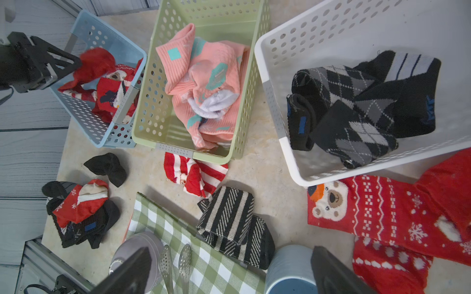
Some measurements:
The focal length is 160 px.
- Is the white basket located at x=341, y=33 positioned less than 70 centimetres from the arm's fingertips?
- Yep
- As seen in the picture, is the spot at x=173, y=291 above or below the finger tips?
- Below
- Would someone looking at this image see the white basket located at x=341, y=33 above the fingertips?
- Yep
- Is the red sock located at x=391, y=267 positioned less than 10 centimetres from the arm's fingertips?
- Nope
